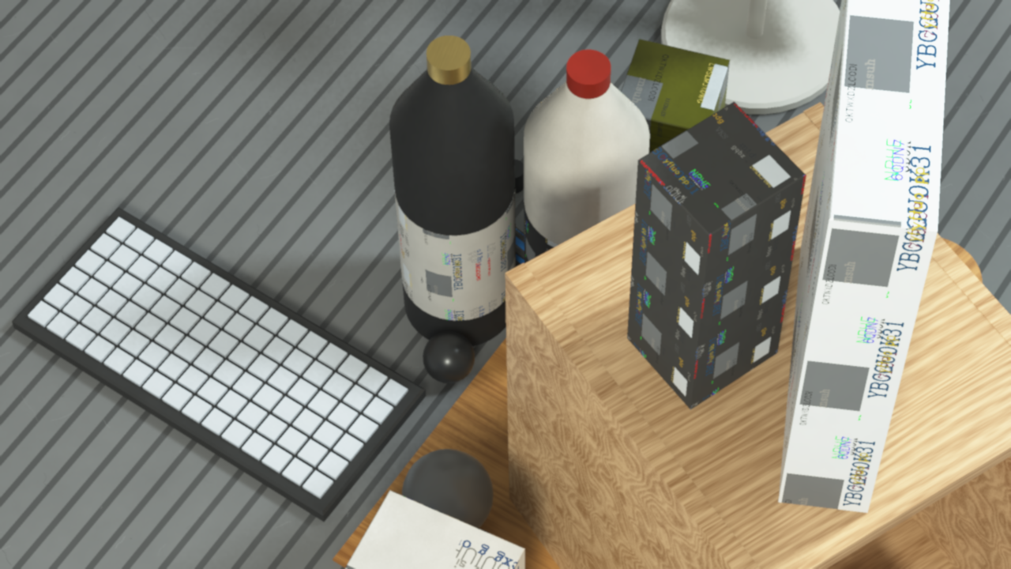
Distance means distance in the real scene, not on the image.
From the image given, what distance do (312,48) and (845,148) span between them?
2.914ft

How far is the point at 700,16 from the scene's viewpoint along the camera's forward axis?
6.700 feet

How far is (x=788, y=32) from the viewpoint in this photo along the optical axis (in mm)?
2032

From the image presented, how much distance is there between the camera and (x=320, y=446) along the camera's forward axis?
1.82 m

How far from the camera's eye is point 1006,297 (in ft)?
6.25

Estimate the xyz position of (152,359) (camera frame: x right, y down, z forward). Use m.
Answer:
(-0.270, 0.057, 1.862)

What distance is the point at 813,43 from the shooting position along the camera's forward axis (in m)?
2.02

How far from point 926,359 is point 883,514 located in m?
0.11

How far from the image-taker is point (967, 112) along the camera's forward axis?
6.569 ft

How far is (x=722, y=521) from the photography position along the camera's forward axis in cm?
145.6

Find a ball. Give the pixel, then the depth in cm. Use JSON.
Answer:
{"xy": [451, 485], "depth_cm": 174.3}

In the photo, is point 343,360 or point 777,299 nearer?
point 777,299

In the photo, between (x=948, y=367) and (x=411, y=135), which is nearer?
(x=948, y=367)

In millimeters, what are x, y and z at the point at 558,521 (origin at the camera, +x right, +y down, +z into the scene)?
(38, 167, 1721)

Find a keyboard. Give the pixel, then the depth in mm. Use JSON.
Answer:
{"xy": [220, 362], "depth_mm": 1862}

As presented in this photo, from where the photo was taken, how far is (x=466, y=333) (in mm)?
1868

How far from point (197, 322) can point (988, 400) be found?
660 mm

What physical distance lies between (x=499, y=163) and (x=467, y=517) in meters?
0.26

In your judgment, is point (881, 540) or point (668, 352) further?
point (881, 540)
